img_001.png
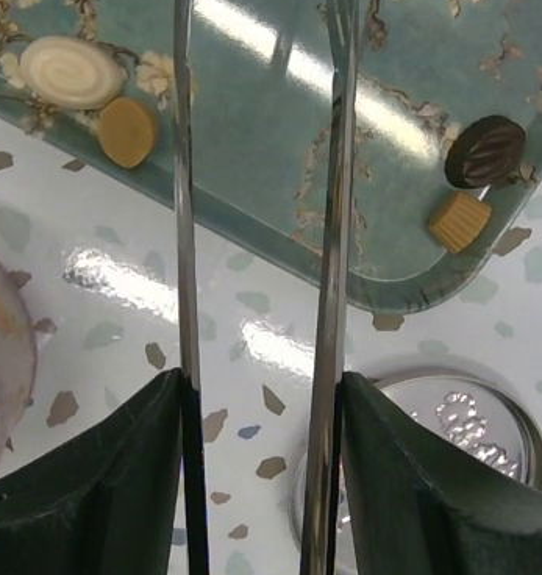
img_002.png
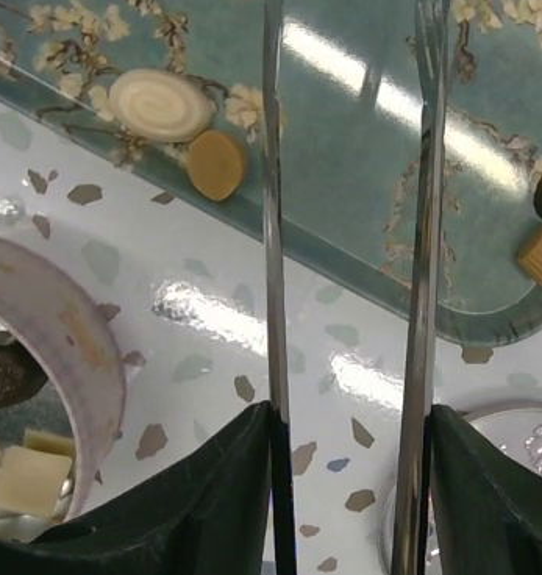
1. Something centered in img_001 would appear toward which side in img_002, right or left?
Right.
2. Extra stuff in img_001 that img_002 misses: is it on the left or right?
Right.
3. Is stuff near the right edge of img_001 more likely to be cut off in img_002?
Yes.
